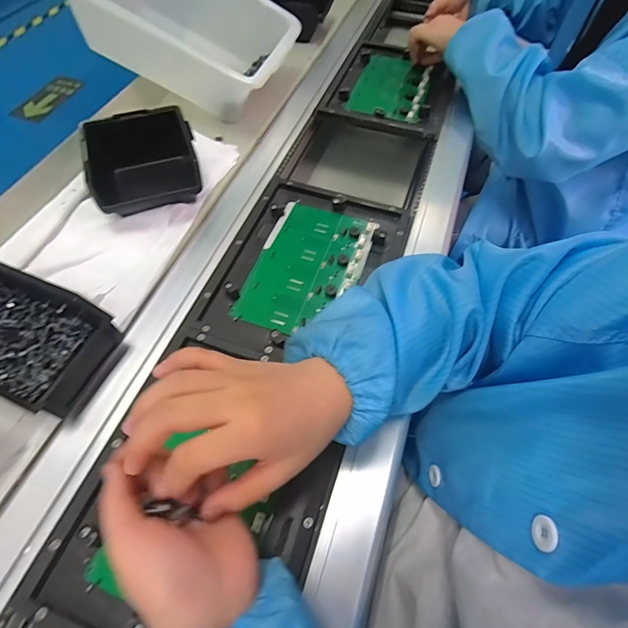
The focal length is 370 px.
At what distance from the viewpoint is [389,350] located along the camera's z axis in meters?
0.266

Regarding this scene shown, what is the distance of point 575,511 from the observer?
225 millimetres

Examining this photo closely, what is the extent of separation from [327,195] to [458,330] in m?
0.272

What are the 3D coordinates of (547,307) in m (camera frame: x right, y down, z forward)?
(0.172, -0.005, 0.274)

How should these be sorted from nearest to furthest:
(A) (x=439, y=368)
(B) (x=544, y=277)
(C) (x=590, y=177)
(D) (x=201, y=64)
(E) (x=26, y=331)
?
1. (B) (x=544, y=277)
2. (A) (x=439, y=368)
3. (E) (x=26, y=331)
4. (D) (x=201, y=64)
5. (C) (x=590, y=177)

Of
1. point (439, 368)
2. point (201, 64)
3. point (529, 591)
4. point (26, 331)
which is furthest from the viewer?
point (201, 64)

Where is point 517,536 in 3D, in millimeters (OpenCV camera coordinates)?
(139, 152, 254)

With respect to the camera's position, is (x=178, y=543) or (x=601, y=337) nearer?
(x=178, y=543)

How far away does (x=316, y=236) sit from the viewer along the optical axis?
459mm

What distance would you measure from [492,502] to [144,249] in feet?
1.376

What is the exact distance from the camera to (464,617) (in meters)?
0.266

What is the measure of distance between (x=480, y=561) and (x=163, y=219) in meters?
0.457

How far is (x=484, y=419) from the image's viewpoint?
1.017ft

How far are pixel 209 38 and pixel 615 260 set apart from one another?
2.111ft

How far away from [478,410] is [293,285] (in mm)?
225

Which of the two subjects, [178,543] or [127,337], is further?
[127,337]

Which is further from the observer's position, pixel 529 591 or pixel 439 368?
pixel 439 368

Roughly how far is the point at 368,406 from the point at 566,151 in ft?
1.591

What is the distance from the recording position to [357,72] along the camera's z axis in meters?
0.637

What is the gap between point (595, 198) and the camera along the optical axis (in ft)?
2.087

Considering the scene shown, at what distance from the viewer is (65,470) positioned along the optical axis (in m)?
0.317

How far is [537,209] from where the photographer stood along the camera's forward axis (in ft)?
2.216

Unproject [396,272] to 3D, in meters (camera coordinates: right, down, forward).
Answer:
(0.076, -0.039, 0.344)
